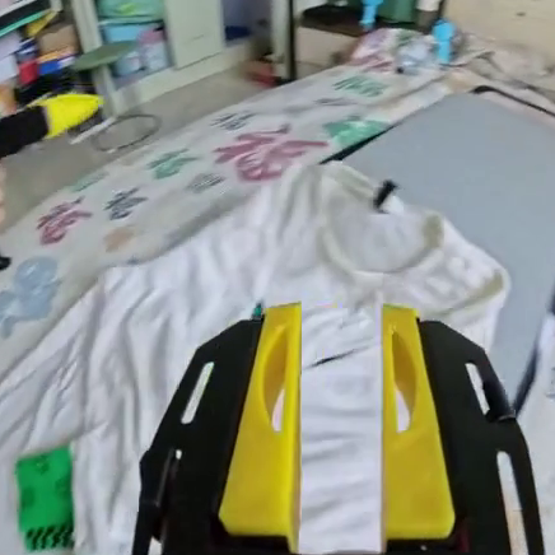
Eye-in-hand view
Question: What depth would a depth sensor at the camera report for pixel [321, 12]? No need to be exact.
Answer: It's 380cm away.

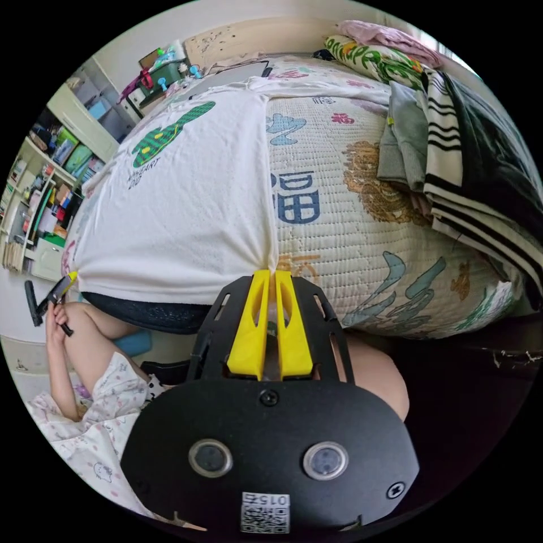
Question: What depth would a depth sensor at the camera report for pixel [387, 158]? No need to be exact.
Answer: It's 36cm away.

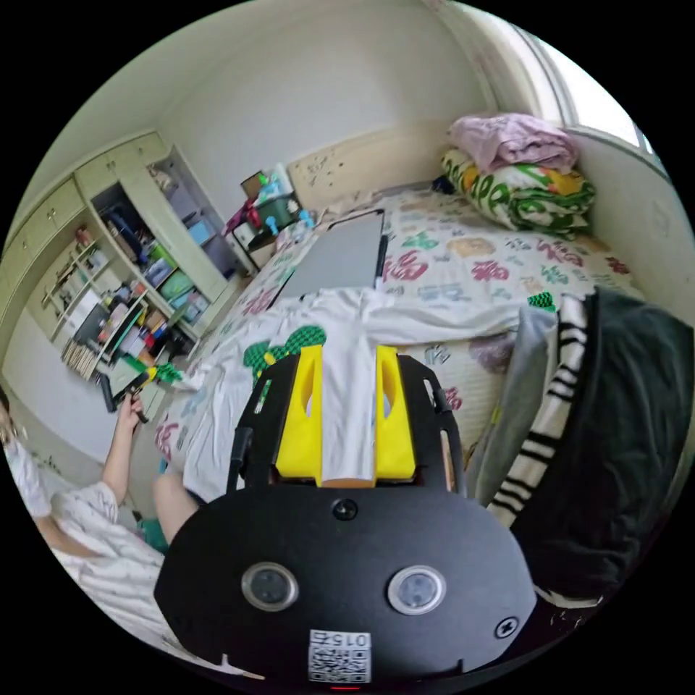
Question: What depth would a depth sensor at the camera report for pixel [384, 224]? No need to be exact.
Answer: It's 230cm away.

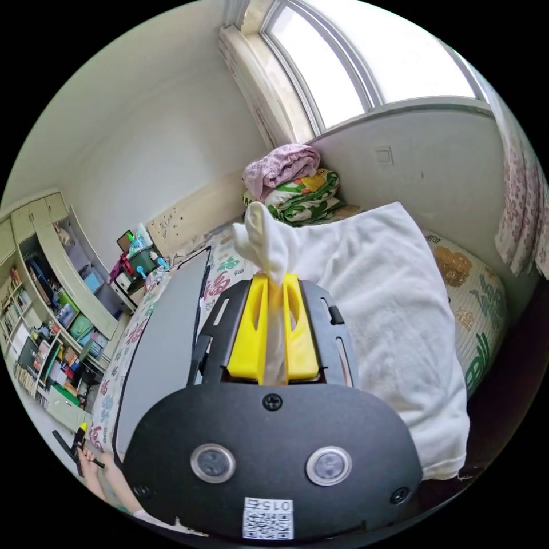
Question: What depth would a depth sensor at the camera report for pixel [200, 270]? No need to be exact.
Answer: It's 258cm away.

